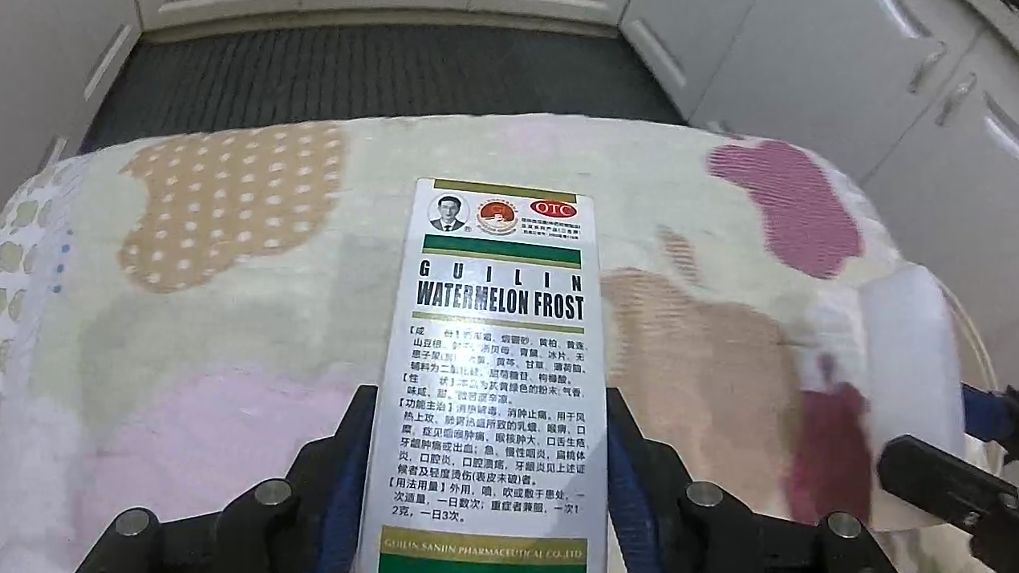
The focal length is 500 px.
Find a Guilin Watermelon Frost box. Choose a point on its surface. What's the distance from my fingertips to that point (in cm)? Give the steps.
Where the fingertips would meet: at (486, 412), depth ≈ 13.1 cm
Guilin Watermelon Frost box: at (495, 383), depth ≈ 10.5 cm
Forward = object depth - fingertip depth = 10.5 - 13.1 = -2.6 cm
Right of the fingertips ≈ 0.2 cm
Down from the fingertips ≈ -1.3 cm
Distance = sqrt(forward^2 + right^2 + down^2) = sqrt((-2.6)^2 + 0.2^2 + (-1.3)^2) = 2.9 cm
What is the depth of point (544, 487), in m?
0.094
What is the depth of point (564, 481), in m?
0.096
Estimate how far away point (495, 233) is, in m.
0.125
